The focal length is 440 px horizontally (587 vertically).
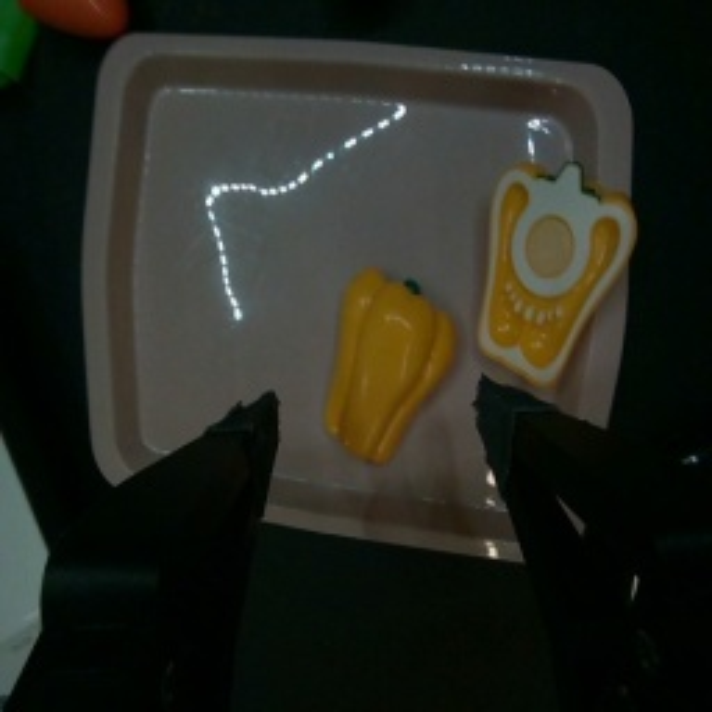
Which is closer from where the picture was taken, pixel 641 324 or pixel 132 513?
pixel 132 513

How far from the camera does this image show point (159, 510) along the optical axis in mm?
80

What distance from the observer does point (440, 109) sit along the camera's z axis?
18.9 cm

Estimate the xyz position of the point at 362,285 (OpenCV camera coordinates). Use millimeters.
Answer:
(3, -22, 182)

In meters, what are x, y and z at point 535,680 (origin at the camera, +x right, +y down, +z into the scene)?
(0.087, 0.117, 0.210)

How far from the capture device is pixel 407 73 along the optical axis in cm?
18.1

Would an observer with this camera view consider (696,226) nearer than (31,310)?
Yes

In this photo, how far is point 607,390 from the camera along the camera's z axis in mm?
174

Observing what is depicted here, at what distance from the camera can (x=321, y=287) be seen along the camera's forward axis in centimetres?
20.4

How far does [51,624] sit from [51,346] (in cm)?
19.6

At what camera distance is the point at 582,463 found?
0.09 metres

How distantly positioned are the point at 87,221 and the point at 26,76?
0.07 metres

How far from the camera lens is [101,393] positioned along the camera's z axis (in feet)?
0.70

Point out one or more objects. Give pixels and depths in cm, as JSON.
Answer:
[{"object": "pink tray", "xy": [168, 251], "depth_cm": 21.3}]

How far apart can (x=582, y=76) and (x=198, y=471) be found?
17.7 centimetres

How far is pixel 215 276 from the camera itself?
21.1 centimetres

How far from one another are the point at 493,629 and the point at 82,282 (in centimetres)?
24.4

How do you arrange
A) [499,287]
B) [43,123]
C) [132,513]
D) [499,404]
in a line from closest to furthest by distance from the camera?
[132,513]
[499,404]
[499,287]
[43,123]
